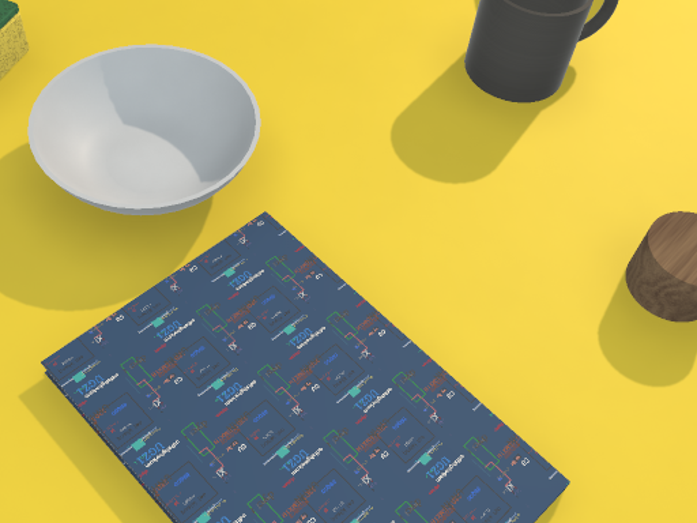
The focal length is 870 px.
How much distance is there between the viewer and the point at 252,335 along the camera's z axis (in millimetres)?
479

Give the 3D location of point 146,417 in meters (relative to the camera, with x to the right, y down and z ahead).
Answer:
(-0.104, 0.080, 0.445)

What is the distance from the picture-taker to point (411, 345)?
1.593 ft

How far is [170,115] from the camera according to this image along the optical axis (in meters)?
0.581

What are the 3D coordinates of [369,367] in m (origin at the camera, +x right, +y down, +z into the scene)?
(0.011, 0.058, 0.475)

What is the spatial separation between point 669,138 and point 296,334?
316mm

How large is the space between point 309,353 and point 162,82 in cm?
22.4

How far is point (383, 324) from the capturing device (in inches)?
19.35

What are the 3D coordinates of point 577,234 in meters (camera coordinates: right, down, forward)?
(0.146, -0.017, 0.560)

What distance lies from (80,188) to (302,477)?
0.226 metres

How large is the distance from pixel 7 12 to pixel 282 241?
25.0cm

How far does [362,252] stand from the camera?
1.757 feet

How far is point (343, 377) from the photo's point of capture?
469 millimetres

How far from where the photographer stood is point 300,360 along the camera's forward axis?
1.552ft

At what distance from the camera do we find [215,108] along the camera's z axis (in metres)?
0.574

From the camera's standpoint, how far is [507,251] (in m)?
0.547
